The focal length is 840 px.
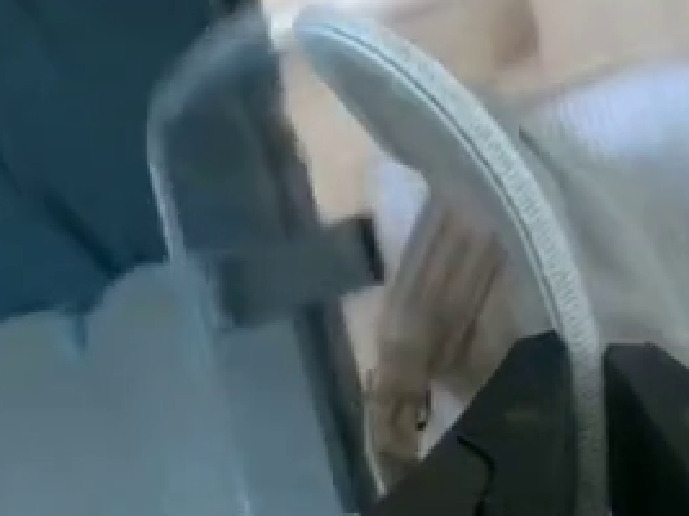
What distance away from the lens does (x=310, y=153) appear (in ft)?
0.991

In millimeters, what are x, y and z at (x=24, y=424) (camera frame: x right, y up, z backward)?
(-442, -234, -1302)

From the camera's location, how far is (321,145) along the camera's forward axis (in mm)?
300

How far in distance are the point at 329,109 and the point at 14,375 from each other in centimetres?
112.1

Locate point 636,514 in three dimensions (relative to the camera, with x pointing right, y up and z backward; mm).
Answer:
(30, -26, -83)

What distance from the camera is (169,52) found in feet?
1.571

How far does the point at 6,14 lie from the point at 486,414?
0.494m

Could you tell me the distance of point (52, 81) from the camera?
497 millimetres

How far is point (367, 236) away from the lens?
0.291 m

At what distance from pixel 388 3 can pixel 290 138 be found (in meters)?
0.059

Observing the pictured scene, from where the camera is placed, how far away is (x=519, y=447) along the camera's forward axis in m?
0.072

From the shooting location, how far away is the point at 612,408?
0.090 m

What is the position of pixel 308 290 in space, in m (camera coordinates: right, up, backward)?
(-0.011, -0.011, -0.300)

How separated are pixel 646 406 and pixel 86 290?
1.647 ft

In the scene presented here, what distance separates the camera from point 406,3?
28.2 cm

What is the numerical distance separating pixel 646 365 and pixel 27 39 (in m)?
0.480

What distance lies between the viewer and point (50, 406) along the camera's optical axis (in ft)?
4.212
